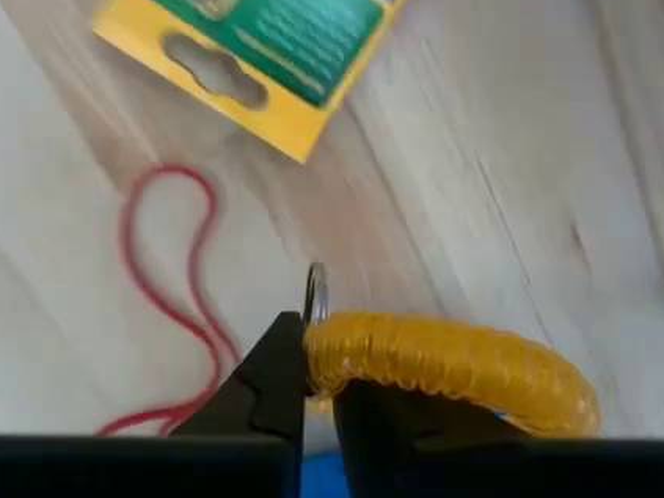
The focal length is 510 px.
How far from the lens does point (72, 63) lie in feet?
0.476

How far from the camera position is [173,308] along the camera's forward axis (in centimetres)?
17.2

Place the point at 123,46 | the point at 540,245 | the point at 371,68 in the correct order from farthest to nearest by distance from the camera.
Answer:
the point at 540,245 → the point at 371,68 → the point at 123,46

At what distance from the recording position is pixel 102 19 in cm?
12.9

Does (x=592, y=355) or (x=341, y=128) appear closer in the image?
(x=341, y=128)

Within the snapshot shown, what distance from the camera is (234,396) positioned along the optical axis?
6.7 centimetres

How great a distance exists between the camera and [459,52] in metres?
0.165

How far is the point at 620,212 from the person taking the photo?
0.190m

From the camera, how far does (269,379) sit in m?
0.072

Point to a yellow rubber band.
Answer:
(456, 365)

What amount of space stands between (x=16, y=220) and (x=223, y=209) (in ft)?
0.221

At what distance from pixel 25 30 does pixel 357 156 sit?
108 mm

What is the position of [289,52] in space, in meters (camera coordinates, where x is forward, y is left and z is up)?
(0.145, 0.012, 0.056)

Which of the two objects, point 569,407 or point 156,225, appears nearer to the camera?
point 569,407

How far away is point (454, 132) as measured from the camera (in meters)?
0.172

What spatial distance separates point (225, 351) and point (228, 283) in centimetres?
2.6

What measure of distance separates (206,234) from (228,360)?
47 millimetres

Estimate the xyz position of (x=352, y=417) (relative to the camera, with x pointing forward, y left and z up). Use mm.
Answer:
(83, -3, -27)
